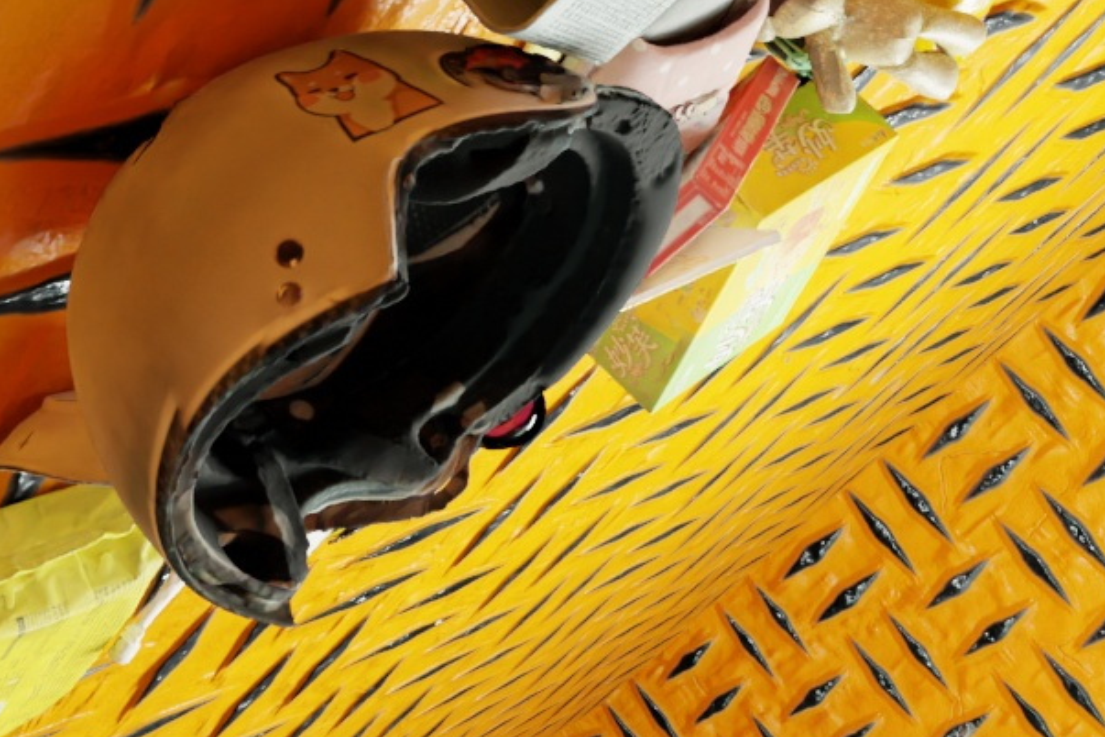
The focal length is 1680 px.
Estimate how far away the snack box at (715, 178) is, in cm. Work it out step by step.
Edges: (775, 58), (655, 274)
Real size ≈ 14.0 cm
Size in pixels = sqrt((775 - 655)^2 + (274 - 58)^2) = 247 px
Depth = focal length * real size / size in pixels = 1680 * 14.0 / 247 = 95.2 cm
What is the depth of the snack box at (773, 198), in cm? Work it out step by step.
Edges: (868, 103), (636, 401)
Real size ≈ 25.4 cm
Size in pixels = sqrt((868 - 636)^2 + (401 - 103)^2) = 378 px
Depth = focal length * real size / size in pixels = 1680 * 25.4 / 378 = 112.9 cm
